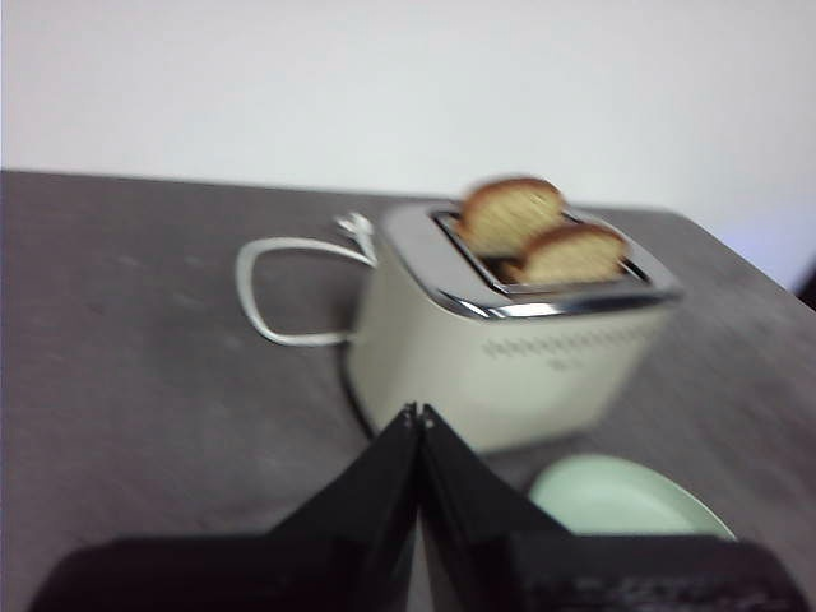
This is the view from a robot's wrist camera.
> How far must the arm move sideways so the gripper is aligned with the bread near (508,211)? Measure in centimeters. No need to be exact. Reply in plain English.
It's 7 centimeters to the right.
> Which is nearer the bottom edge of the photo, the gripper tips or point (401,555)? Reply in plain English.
Point (401,555) is closer to the bottom edge than the gripper tips.
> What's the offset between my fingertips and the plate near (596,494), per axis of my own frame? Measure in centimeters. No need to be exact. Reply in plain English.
To get to the plate near (596,494): 16 centimeters to the right, 26 centimeters down and 32 centimeters forward.
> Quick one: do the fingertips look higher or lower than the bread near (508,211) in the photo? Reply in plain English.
The fingertips are lower in the photo.
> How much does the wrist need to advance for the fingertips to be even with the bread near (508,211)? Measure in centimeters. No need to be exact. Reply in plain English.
Close to 36 centimeters.
